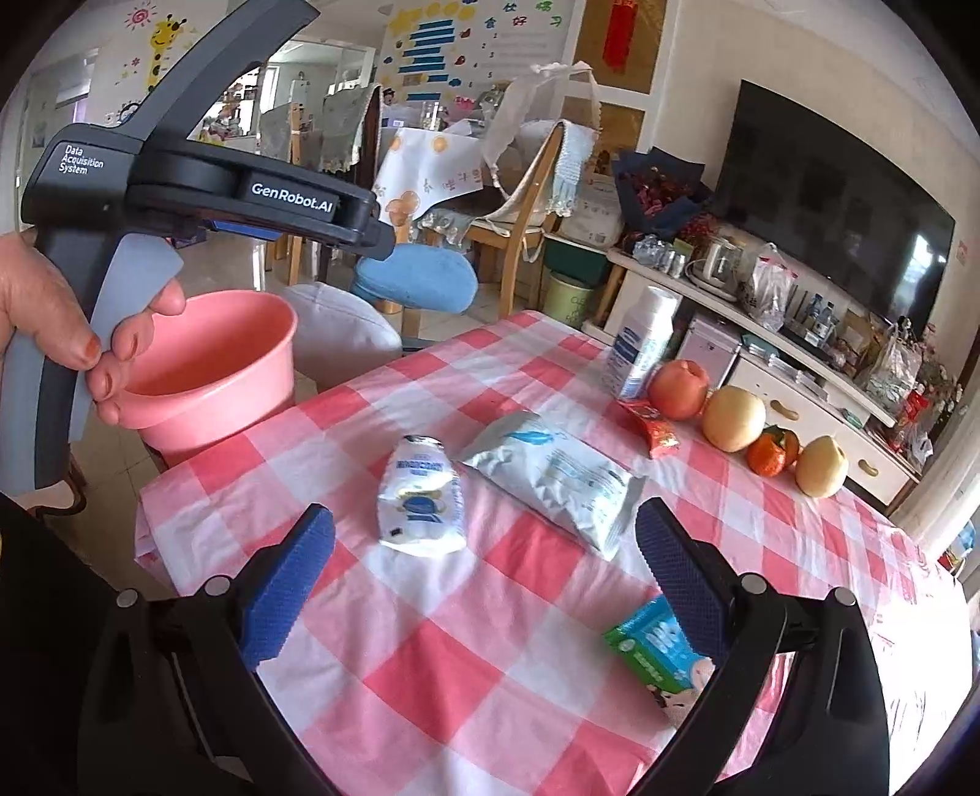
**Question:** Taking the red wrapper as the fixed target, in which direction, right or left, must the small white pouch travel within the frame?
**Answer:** right

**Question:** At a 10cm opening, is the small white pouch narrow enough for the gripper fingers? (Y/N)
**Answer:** Y.

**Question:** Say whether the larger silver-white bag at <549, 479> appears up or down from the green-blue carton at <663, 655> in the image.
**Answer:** up

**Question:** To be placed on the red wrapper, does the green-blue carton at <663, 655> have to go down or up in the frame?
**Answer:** up

